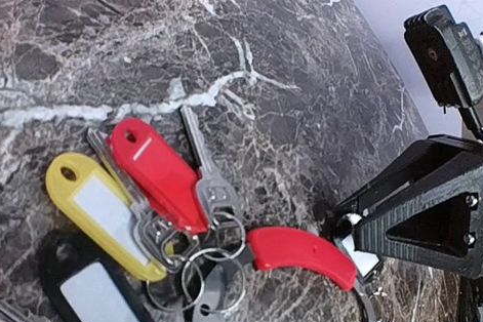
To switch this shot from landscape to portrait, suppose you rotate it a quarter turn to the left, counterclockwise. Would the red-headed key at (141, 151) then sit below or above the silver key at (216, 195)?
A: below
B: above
A
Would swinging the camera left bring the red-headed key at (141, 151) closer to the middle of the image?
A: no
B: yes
B
